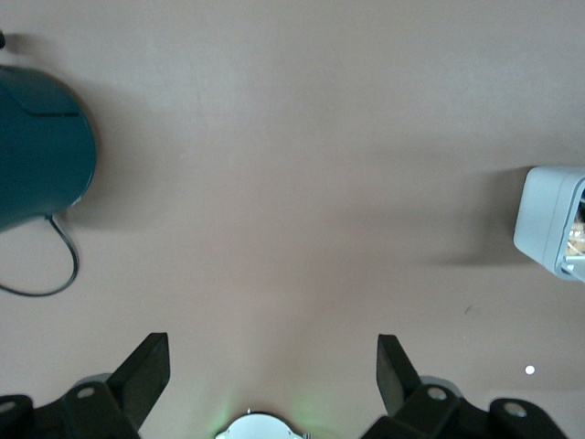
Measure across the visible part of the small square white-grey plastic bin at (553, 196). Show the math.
Physical span ≈ 15.2 cm
Opposite edges: (549, 167), (549, 270)
Span in pixels = 270 - 167 = 103 px
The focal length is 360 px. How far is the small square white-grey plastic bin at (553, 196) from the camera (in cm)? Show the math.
Distance = focal length × physical span / span in pixels = 360 × 15.2 / 103 = 53.1 cm
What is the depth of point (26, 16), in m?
0.522
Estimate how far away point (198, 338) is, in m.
0.679
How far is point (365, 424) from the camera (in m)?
0.731
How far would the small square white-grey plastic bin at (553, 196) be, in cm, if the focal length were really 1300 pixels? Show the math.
Distance = focal length × physical span / span in pixels = 1300 × 15.2 / 103 = 191.8 cm
